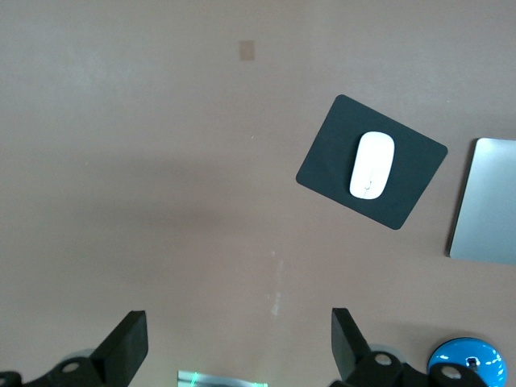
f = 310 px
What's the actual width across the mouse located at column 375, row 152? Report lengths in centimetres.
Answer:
6.0
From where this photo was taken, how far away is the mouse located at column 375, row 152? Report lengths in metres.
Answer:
0.513
